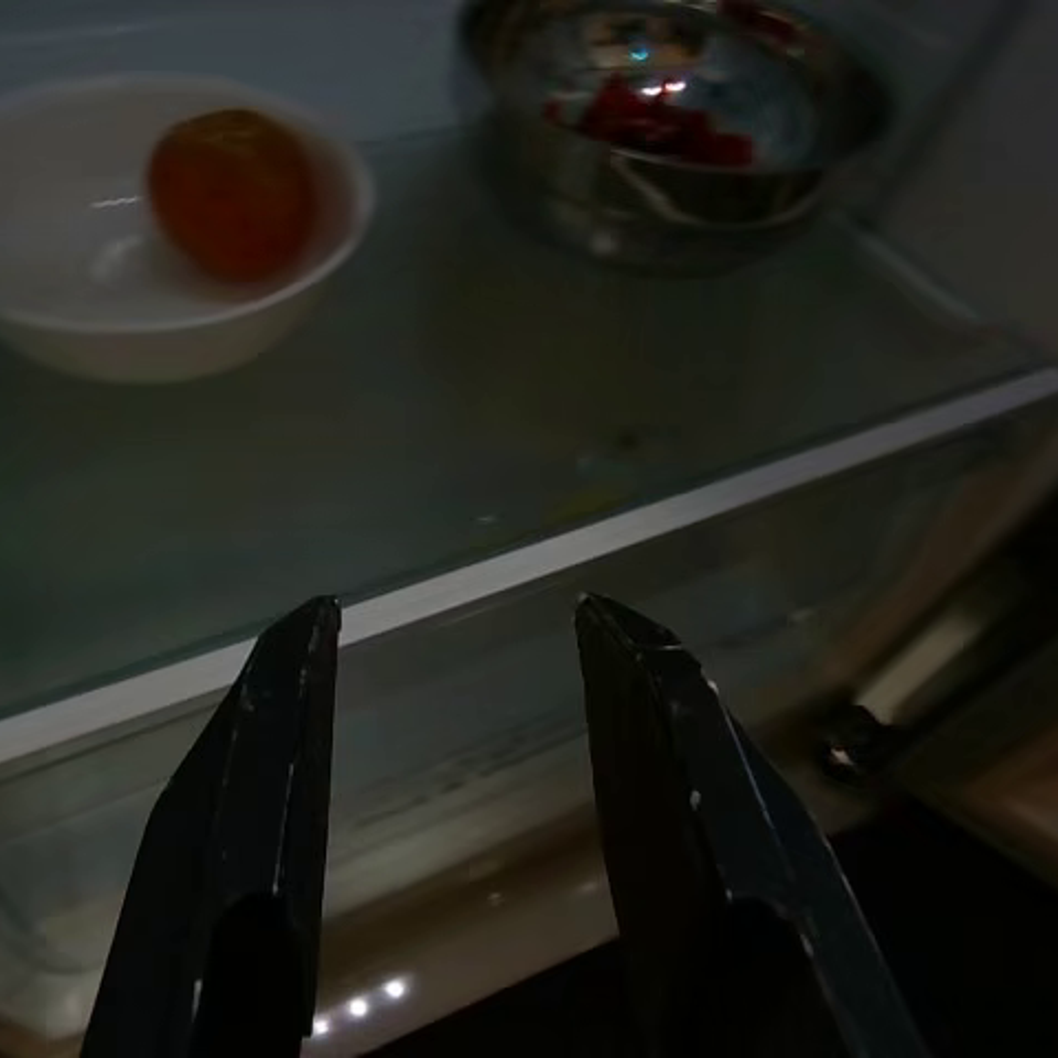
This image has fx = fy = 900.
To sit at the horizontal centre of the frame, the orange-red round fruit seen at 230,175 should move right.
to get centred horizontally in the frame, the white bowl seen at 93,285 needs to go right.
